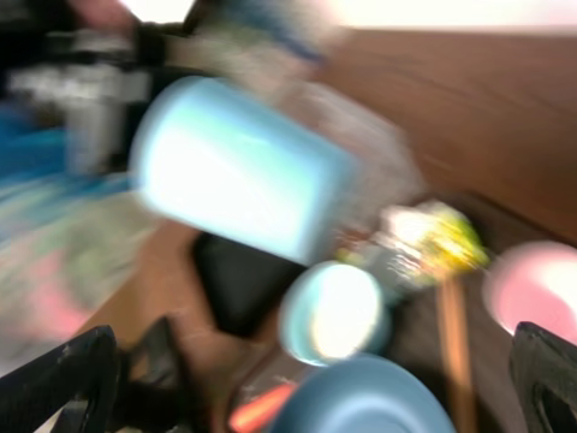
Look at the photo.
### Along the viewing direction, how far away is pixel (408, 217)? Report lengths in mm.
470 millimeters

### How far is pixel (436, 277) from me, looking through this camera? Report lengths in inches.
16.4 inches

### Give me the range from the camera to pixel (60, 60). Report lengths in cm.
23.7 centimeters

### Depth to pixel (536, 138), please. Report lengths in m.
0.450 meters

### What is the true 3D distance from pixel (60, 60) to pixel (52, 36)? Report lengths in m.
0.016 meters

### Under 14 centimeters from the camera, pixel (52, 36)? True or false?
false

